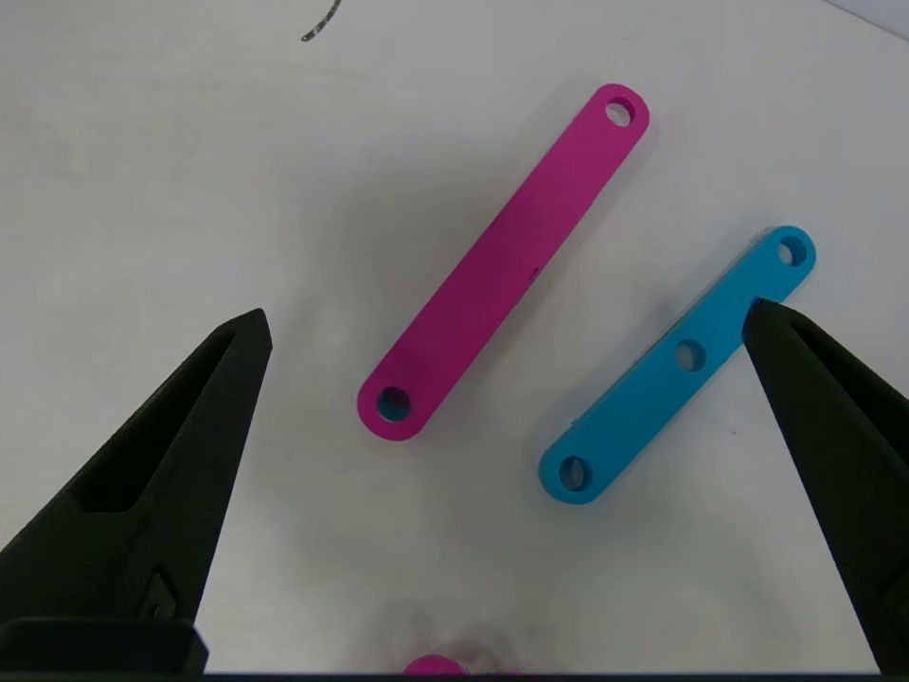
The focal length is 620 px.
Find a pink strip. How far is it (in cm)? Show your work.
Pixel: (432, 353)
Endpoints: (476, 241), (531, 283)
Size in the image = √((531 - 476)² + (283 - 241)²) = 69 px
Real size ≈ 1.9 cm
Distance from the camera = focal length × real size / size in the image = 620 × 1.9 / 69 = 17.1 cm
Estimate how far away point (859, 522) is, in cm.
9.1
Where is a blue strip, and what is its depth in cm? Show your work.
Pixel: (592, 453)
Endpoints: (657, 343), (701, 387)
Size in the image = √((701 - 657)² + (387 - 343)²) = 62 px
Real size ≈ 1.8 cm
Distance from the camera = focal length × real size / size in the image = 620 × 1.8 / 62 = 18.0 cm
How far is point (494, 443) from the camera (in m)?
0.18
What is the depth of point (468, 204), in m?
0.19
